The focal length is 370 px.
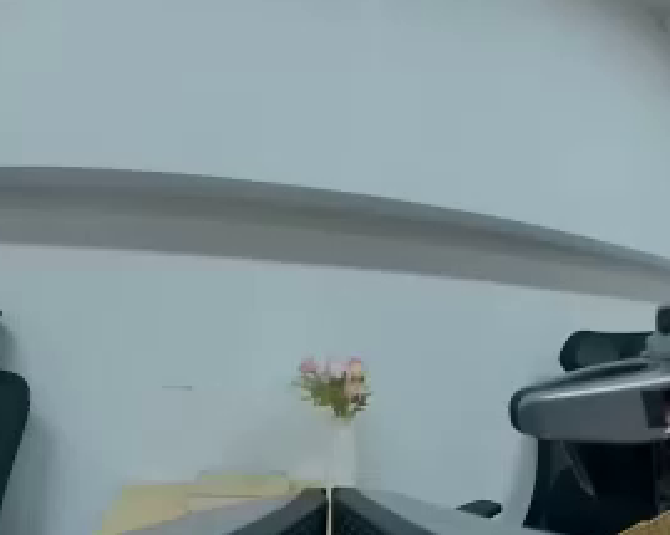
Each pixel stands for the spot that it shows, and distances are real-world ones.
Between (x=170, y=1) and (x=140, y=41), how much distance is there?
0.164m

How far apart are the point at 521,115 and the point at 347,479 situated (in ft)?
4.014

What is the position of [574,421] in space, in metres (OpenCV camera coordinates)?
(0.124, 0.078, 0.164)

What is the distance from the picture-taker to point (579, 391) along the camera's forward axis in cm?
16.6

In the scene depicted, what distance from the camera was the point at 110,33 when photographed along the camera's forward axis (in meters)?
0.843

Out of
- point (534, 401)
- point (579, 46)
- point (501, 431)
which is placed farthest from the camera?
point (579, 46)

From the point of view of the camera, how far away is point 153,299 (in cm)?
91.5

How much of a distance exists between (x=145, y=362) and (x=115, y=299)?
17.9cm

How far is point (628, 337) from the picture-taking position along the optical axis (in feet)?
3.333

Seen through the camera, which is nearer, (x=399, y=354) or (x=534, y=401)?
(x=534, y=401)

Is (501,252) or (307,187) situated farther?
(501,252)

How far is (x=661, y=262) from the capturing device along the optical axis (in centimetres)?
134.3

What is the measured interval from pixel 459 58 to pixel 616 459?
1.260 m

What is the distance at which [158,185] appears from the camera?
90.0 cm

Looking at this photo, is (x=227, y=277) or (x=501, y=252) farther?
(x=501, y=252)

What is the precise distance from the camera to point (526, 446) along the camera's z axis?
1.121m

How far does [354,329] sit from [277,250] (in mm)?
309

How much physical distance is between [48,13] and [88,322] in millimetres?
877

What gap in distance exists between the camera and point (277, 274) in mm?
1013

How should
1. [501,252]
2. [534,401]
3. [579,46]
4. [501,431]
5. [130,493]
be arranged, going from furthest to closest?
1. [579,46]
2. [501,252]
3. [501,431]
4. [130,493]
5. [534,401]

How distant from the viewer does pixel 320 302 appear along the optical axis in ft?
3.375

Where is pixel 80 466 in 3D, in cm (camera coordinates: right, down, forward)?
(-66.1, 50.1, 78.0)

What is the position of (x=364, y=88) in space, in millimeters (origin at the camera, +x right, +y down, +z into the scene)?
(81, -499, 999)
